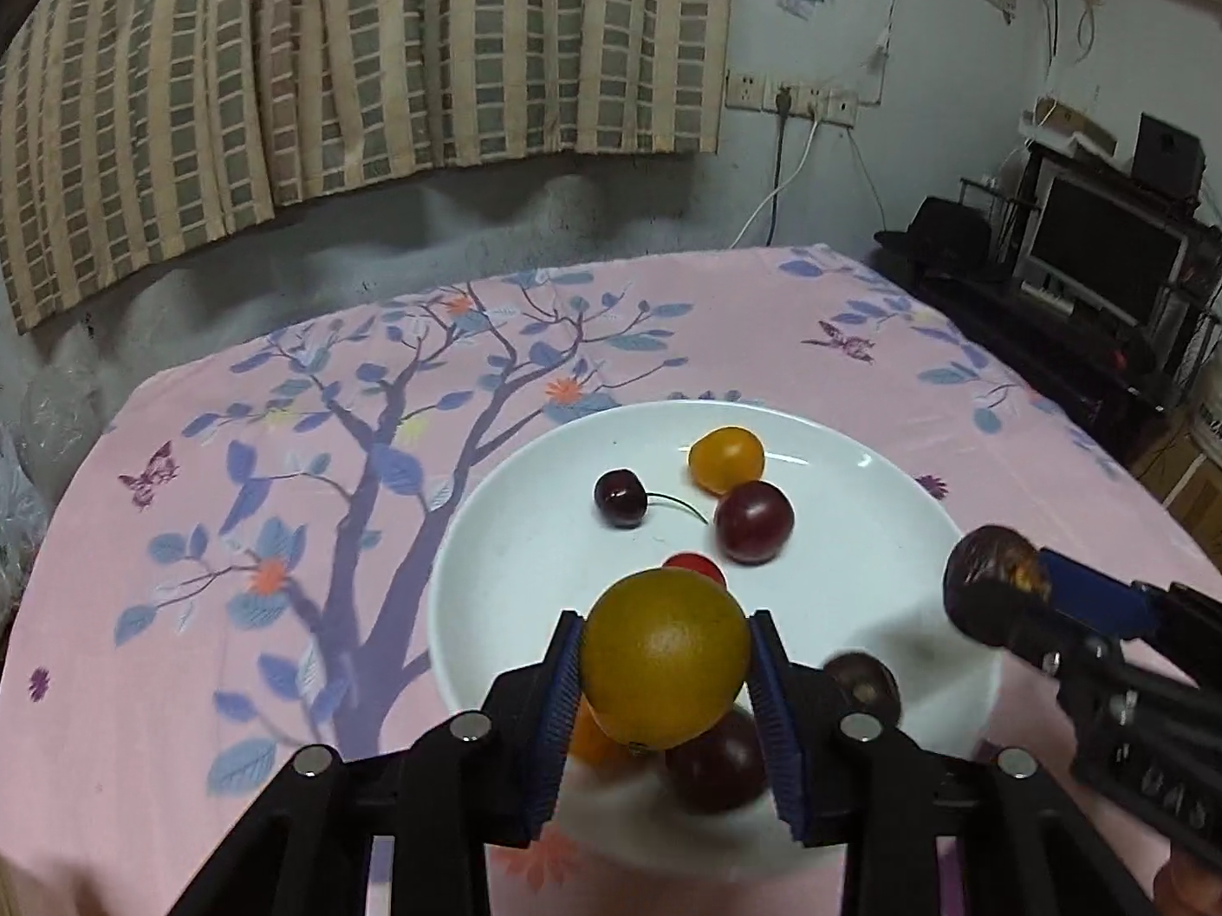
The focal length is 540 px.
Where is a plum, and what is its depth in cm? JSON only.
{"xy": [754, 522], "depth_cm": 24.5}
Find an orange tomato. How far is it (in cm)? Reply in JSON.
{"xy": [725, 459], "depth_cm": 28.0}
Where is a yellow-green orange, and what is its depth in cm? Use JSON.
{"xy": [665, 659], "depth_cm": 9.9}
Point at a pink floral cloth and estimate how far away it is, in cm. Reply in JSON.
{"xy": [238, 533], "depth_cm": 24.9}
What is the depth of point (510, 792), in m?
0.064
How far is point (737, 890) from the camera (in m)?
0.154
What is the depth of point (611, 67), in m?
0.613
